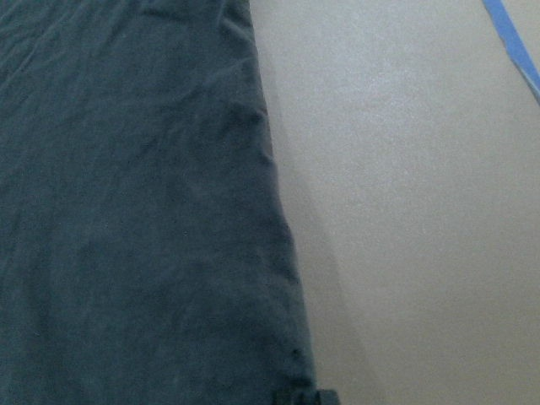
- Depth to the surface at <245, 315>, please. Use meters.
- The depth is 0.172 m.
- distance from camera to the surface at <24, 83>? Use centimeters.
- Looks like 28.7 cm.
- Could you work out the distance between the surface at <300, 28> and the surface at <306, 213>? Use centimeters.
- They're about 13.2 cm apart.
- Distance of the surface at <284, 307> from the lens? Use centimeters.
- The depth is 17.1 cm.
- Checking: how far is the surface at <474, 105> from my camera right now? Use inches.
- 8.2 in or so.
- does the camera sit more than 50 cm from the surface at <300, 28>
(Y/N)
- N.
